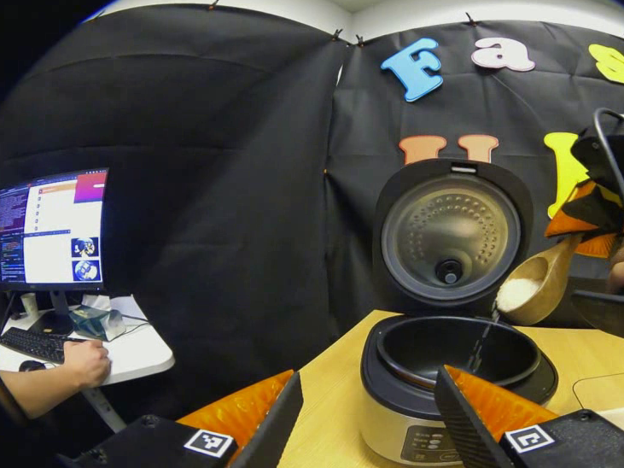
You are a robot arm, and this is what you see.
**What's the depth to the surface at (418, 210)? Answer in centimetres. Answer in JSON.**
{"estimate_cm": 31.8}

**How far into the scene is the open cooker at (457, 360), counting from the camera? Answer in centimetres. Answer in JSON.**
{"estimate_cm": 30.7}

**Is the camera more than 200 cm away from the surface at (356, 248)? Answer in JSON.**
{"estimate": false}

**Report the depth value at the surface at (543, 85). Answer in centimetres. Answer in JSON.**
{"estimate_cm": 46.1}

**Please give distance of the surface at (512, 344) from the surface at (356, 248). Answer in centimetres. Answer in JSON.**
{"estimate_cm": 68.6}

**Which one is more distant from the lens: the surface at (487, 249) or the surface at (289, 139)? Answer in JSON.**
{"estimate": "surface at (289, 139)"}

